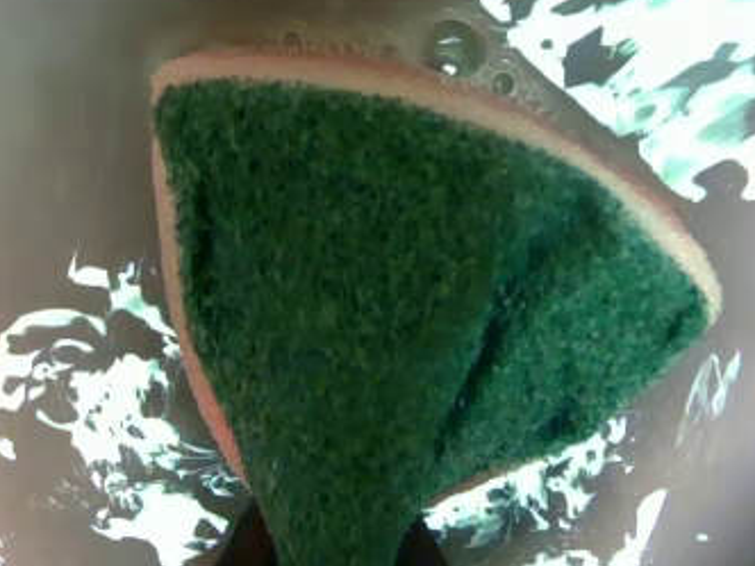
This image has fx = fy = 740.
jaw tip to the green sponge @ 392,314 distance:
3.3 cm
